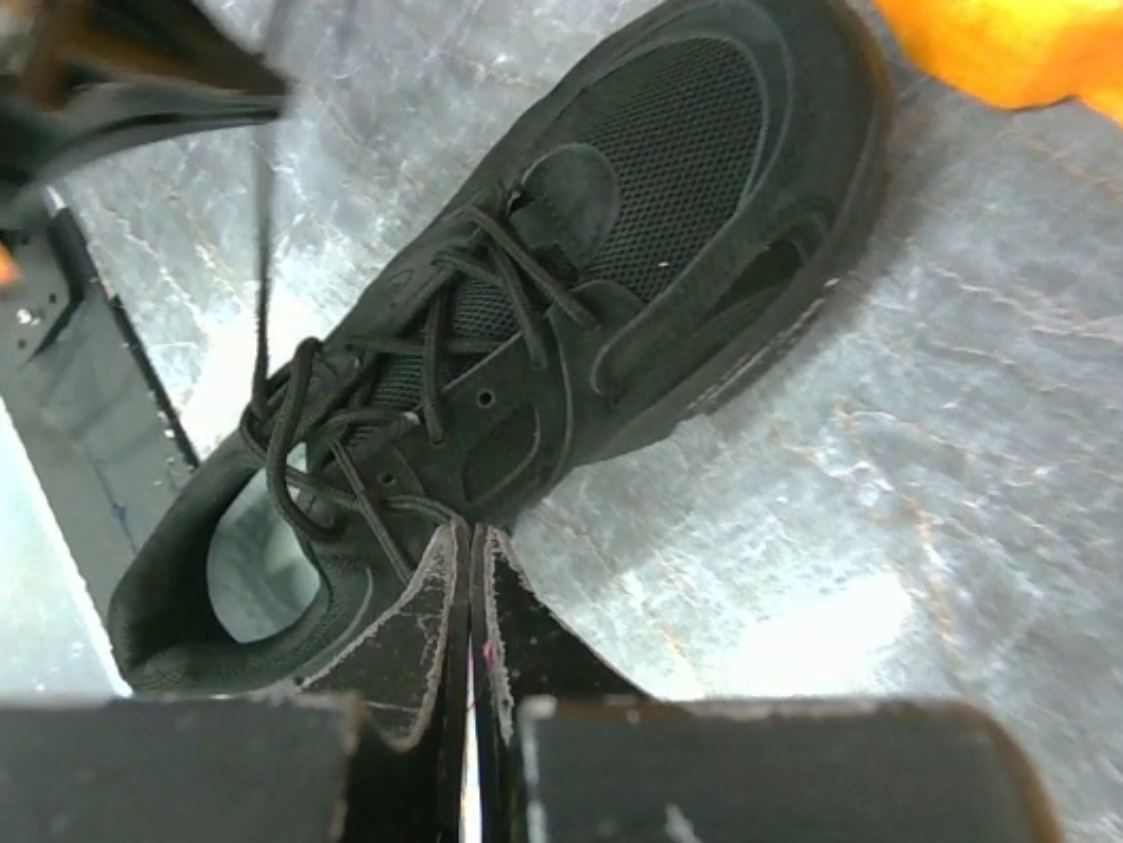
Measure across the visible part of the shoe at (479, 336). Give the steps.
True size: about 8.1 cm
Opposite edges: (399, 256), (601, 459)
Apparent size = sqrt((601 - 399)^2 + (459 - 256)^2) = 286 px
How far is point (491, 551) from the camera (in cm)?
12.9
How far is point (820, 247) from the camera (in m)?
0.210
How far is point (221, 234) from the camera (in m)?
0.377
